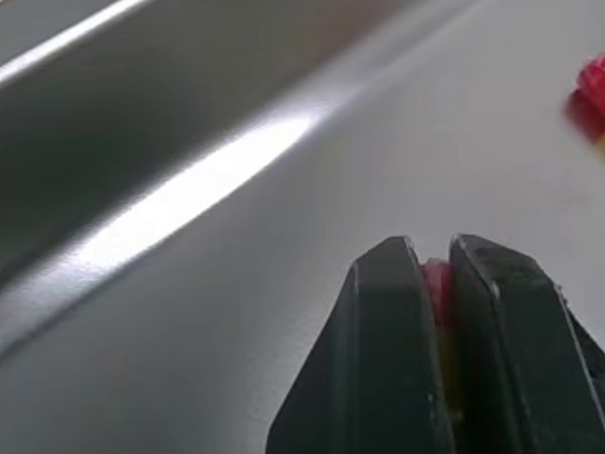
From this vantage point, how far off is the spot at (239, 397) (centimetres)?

9.3 centimetres

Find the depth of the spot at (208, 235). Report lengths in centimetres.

10.3 centimetres

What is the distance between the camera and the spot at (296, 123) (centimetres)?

11.1 centimetres

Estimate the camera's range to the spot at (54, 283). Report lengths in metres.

0.098 metres

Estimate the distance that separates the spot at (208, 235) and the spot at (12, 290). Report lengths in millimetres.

25 millimetres

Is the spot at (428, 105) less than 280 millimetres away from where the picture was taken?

Yes

